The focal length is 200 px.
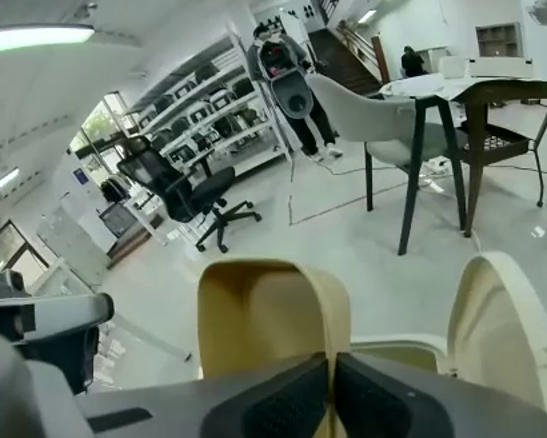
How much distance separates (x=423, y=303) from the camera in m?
0.558

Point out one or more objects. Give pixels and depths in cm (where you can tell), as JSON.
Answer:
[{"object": "container", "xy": [270, 314]}, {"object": "desk", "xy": [462, 94], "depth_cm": 38.6}, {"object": "lid", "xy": [500, 321]}]

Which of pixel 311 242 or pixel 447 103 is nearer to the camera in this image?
pixel 447 103

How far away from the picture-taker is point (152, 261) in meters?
2.631

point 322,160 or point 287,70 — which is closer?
point 287,70

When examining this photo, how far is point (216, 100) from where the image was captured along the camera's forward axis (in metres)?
2.749

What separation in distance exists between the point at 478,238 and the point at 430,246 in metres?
0.239

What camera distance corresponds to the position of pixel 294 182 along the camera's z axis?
7.055ft

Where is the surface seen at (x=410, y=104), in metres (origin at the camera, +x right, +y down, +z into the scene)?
(0.366, -0.350, 0.469)

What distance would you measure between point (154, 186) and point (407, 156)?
1658 mm

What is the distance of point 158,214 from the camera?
4.471 m

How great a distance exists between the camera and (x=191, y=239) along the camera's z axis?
2.366 m

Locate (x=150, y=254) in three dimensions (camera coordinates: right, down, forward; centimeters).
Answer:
(-188.0, 46.7, 296.1)

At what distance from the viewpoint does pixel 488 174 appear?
85.4 cm

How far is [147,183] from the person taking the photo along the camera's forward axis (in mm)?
1514

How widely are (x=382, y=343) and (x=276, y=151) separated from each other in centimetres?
298.5

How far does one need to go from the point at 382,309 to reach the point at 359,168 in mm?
1370

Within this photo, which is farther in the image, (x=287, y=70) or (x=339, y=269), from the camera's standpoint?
(x=287, y=70)
